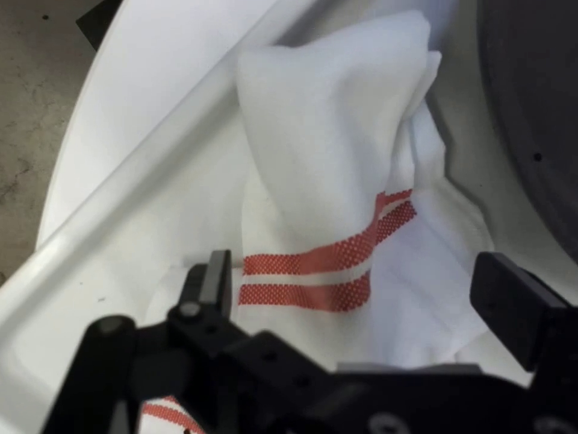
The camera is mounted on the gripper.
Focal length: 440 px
The distance from the camera to the cloth at (x=321, y=132) is 161 mm.
Between the spot at pixel (x=129, y=332) and the spot at pixel (x=24, y=365), the one that lies farther from the camera is the spot at pixel (x=24, y=365).
In camera coordinates, the spot at pixel (x=573, y=84) has a depth of 235 mm.
Between the cloth at (x=321, y=132) and the spot at pixel (x=261, y=346), the distance is 90 mm.
Judging by eye, the spot at pixel (x=53, y=179) is 234 mm from the camera.
The spot at pixel (x=576, y=241) is farther from the camera than the spot at pixel (x=101, y=337) by 114 mm.
The real-world distance between the spot at pixel (x=129, y=332) and the spot at pixel (x=53, y=179) is approximately 167 mm.
The spot at pixel (x=261, y=346) lies at roughly 94 mm from the camera.
